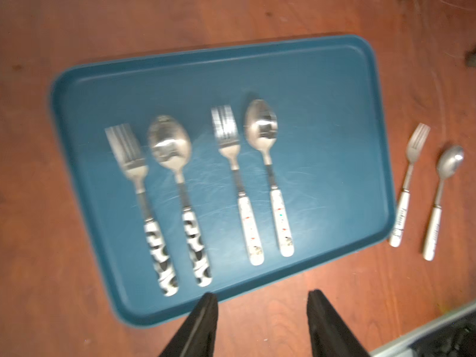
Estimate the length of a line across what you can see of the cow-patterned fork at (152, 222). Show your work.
True span ≈ 18.2 cm
Edge pixels: (118, 125), (176, 291)
Apparent span = √((176 - 118)² + (291 - 125)²) = 176 px
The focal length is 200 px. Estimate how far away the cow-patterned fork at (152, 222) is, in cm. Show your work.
Depth = focal length · true span / apparent span = 200 · 18.2 / 176 = 20.7 cm
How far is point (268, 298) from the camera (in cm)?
26.9
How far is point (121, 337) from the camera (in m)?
0.23
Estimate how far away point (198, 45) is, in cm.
22.9
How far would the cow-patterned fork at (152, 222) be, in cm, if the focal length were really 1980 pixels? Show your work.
Depth = focal length · true span / apparent span = 1980 · 18.2 / 176 = 204.8 cm
